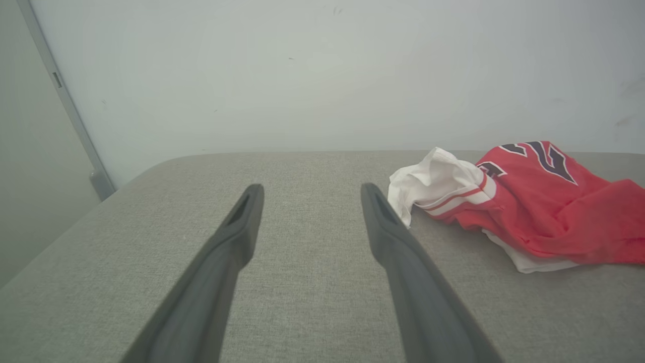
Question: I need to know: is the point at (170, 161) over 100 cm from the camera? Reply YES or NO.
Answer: NO

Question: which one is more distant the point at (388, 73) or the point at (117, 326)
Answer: the point at (388, 73)

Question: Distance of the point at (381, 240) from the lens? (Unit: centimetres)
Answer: ~8.1 cm

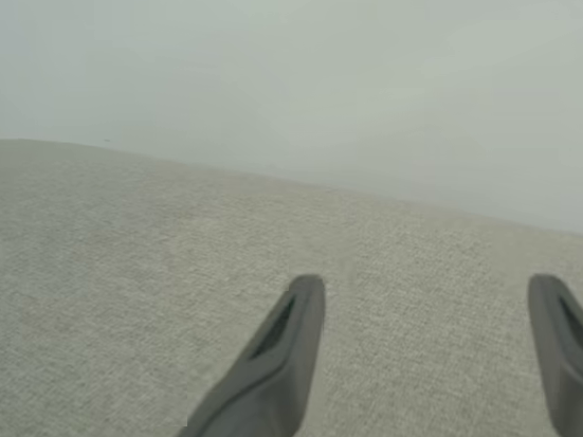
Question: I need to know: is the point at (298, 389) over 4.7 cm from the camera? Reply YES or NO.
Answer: YES

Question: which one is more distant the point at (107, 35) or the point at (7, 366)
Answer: the point at (107, 35)

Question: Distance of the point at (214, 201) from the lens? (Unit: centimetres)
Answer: ~35.6 cm

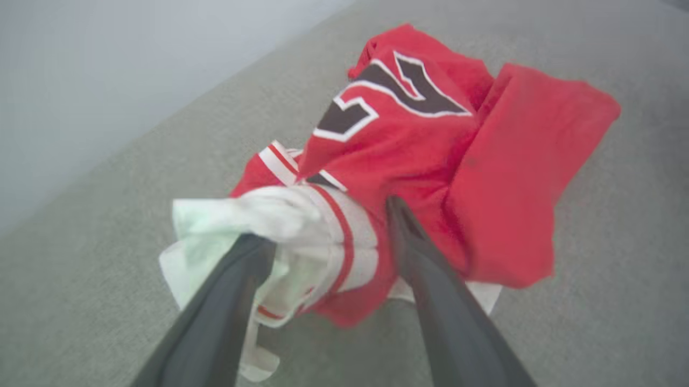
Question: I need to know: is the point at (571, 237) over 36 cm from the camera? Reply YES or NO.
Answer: NO

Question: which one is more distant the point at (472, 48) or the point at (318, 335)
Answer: the point at (472, 48)

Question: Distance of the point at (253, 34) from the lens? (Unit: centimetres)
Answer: ~40.9 cm

